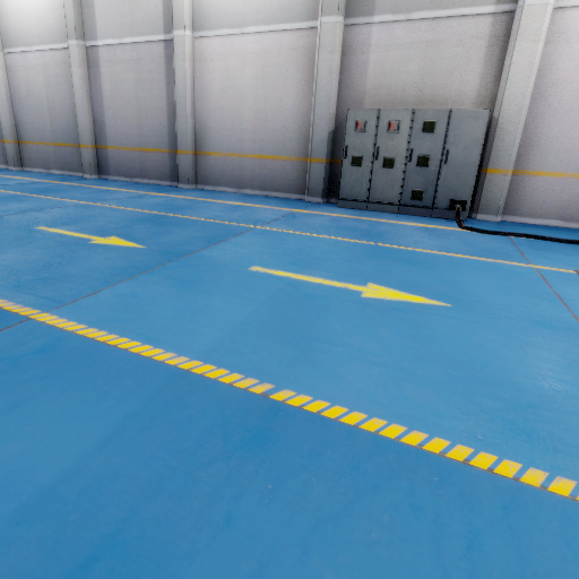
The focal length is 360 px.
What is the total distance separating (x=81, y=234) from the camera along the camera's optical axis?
5.03 m

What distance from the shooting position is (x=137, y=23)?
376 inches

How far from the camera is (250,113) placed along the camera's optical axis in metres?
9.29

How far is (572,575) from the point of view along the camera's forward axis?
4.46 ft

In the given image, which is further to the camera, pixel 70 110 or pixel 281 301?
pixel 70 110

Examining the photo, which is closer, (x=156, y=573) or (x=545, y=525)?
(x=156, y=573)

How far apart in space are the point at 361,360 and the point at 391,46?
798 cm

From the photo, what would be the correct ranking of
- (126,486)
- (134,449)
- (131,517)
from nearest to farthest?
1. (131,517)
2. (126,486)
3. (134,449)

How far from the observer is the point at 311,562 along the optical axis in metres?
1.31

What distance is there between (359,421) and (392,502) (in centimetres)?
45

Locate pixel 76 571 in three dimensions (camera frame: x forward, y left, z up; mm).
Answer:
(1213, 698, -914)

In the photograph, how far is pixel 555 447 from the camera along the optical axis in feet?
6.26

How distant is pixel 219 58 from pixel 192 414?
9.95 m

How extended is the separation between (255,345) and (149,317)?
93 centimetres

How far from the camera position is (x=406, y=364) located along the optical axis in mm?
2495

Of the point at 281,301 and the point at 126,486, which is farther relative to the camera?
the point at 281,301

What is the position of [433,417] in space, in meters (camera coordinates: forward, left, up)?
(2.03, -0.77, -0.68)

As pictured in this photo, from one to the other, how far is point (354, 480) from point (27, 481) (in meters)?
1.35

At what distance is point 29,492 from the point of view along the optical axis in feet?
4.73

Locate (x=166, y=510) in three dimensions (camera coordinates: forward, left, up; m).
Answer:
(1.43, 0.47, -0.84)

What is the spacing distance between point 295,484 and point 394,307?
2.11 meters

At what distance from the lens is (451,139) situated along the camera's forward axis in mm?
7359

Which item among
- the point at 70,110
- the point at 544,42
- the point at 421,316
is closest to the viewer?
the point at 421,316
